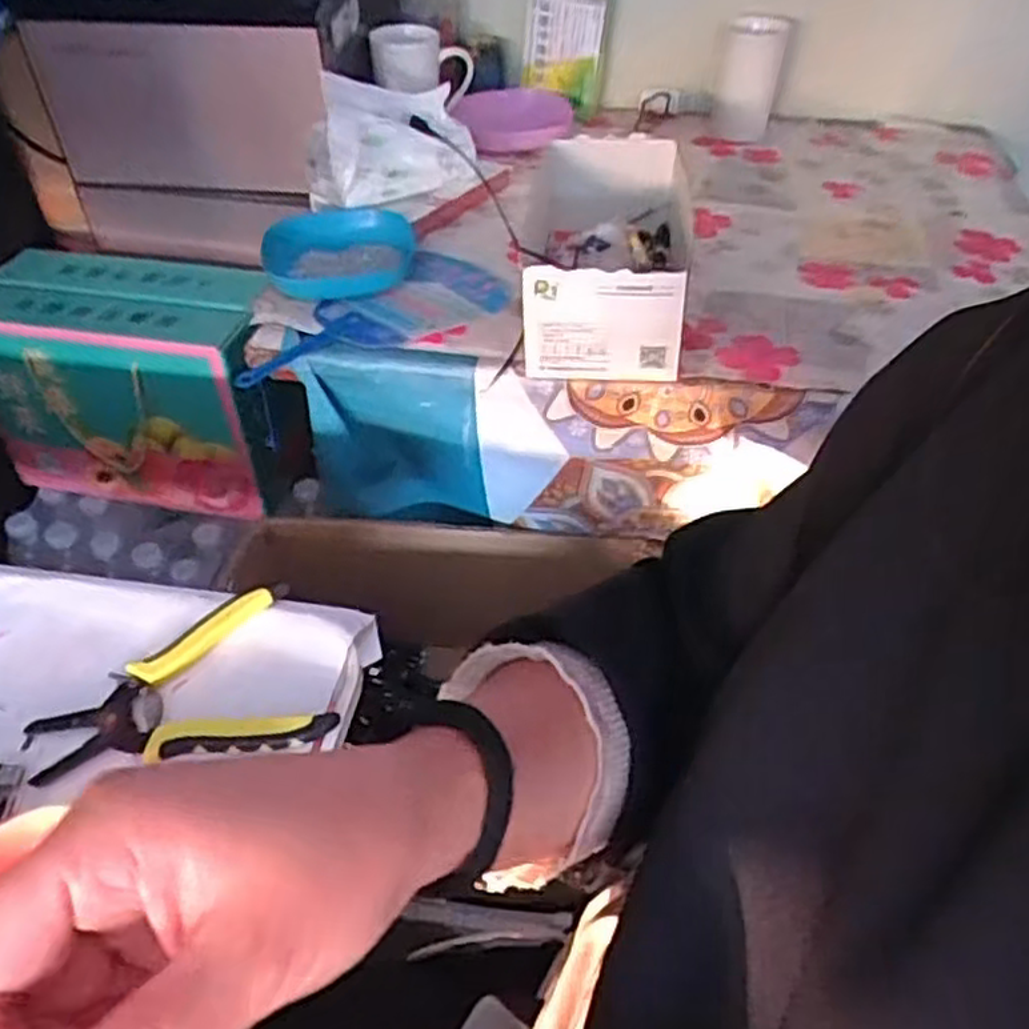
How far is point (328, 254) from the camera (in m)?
0.808
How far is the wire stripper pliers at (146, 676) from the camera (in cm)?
50.7
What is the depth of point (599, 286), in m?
0.718
